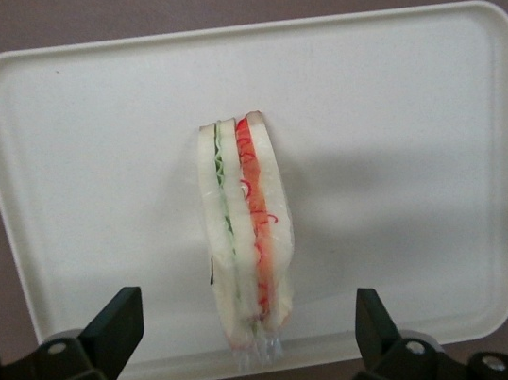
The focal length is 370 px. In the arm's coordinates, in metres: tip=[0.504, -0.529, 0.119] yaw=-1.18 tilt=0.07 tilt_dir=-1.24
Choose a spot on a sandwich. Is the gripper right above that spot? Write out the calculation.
Sandwich: at (246, 238)
Spot straight below the gripper: (252, 255)
Offset right in the picture ~ -0.003 m
Offset up in the picture ~ 0.010 m
Picture right, in the arm's axes = (cos(yaw), sin(yaw)) = (cos(-1.18), sin(-1.18)) = (0.381, -0.925)
Picture up, in the arm's axes = (-sin(yaw), cos(yaw)) = (0.925, 0.381)
Move = offset right * picture right + offset up * picture up = -0.003 * (0.381, -0.925) + 0.010 * (0.925, 0.381) = (0.008, 0.007) m
New position = tip + move = (0.504, -0.529) + (0.008, 0.007) = (0.512, -0.522) m
Length of the move = sqrt(0.008**2 + 0.007**2) = 0.011 m
Lined up (within 0.02 m)? 0.011 < 0.02, so yes
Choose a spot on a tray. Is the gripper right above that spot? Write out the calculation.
Tray: at (408, 134)
Spot straight below the gripper: (252, 255)
Offset right in the picture ~ 0.119 m
Offset up in the picture ~ 0.063 m
Picture right, in the arm's axes = (cos(yaw), sin(yaw)) = (cos(-1.18), sin(-1.18)) = (0.381, -0.925)
Picture up, in the arm's axes = (-sin(yaw), cos(yaw)) = (0.925, 0.381)
Move = offset right * picture right + offset up * picture up = 0.119 * (0.381, -0.925) + 0.063 * (0.925, 0.381) = (0.104, -0.086) m
New position = tip + move = (0.504, -0.529) + (0.104, -0.086) = (0.608, -0.615) m
Length of the move = sqrt(0.104**2 + (-0.086)**2) = 0.135 m
Lined up (within 0.02 m)? 0.135 >= 0.02, so no
